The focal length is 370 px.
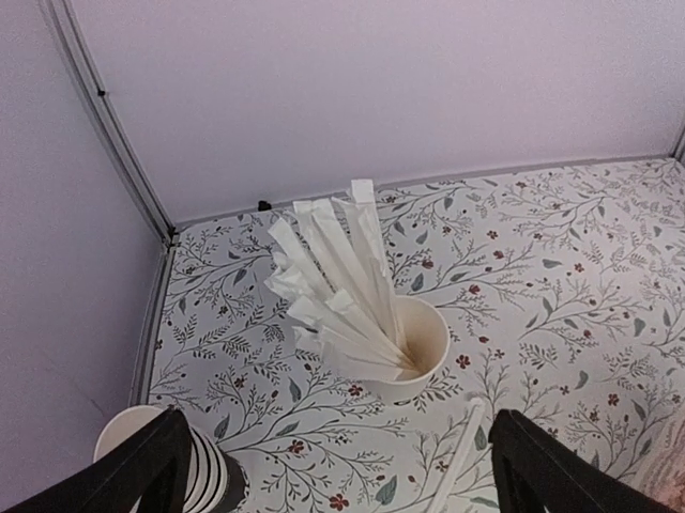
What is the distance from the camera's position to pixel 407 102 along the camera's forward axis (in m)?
0.52

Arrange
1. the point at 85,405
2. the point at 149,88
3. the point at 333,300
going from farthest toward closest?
the point at 149,88 → the point at 85,405 → the point at 333,300

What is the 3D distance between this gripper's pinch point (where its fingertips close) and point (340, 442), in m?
0.29

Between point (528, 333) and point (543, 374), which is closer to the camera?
point (543, 374)

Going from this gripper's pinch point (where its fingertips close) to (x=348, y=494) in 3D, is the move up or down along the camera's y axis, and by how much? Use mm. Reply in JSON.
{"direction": "down", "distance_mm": 191}

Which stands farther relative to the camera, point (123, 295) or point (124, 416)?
point (123, 295)

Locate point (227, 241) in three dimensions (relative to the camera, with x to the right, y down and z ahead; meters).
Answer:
(-0.181, -0.016, 0.573)

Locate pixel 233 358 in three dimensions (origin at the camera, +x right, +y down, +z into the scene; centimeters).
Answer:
(-13.2, 13.4, 42.9)

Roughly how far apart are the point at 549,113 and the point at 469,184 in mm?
208

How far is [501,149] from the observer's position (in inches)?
23.67

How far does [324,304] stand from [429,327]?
131mm

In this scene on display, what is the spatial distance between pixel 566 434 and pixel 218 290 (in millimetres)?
486

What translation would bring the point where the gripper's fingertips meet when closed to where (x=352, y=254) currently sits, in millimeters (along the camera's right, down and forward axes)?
(9, -49, 157)

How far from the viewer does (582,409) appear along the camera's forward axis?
1.058 feet

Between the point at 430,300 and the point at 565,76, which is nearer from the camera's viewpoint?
the point at 430,300

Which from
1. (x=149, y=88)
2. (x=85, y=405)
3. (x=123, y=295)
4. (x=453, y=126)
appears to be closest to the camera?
(x=85, y=405)

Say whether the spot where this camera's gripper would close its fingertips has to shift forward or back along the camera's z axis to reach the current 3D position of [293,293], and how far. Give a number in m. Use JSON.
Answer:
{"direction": "forward", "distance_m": 0.127}

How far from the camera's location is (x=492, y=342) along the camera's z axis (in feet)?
1.31

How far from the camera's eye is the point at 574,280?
1.433ft

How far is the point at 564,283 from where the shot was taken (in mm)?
437

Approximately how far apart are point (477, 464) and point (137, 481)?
13.82 inches

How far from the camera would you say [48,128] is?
1.136 ft

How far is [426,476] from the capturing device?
0.31m

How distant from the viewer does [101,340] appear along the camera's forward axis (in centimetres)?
41.2

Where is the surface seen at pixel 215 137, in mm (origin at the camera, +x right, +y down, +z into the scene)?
(-194, -179, 532)

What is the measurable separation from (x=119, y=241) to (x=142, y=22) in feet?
1.08

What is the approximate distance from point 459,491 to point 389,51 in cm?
55.2
